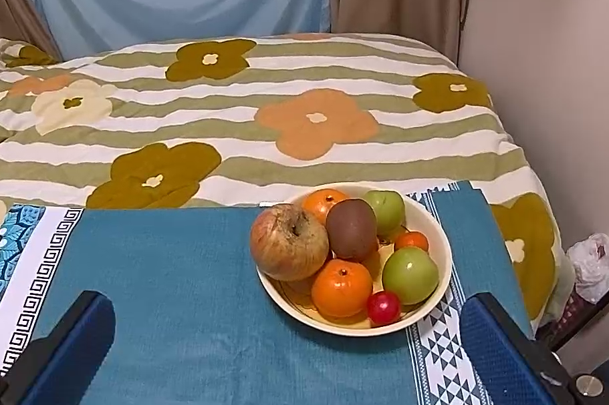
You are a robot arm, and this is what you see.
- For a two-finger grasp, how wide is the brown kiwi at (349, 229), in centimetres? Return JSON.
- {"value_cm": 5}
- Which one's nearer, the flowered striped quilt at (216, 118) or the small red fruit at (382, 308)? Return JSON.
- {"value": "small red fruit"}
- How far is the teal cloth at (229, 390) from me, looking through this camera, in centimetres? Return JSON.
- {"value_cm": 33}
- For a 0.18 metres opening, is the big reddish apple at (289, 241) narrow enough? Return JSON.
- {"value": true}
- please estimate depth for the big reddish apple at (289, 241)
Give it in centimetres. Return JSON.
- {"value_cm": 35}
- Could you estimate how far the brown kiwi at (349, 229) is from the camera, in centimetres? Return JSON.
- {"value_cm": 38}
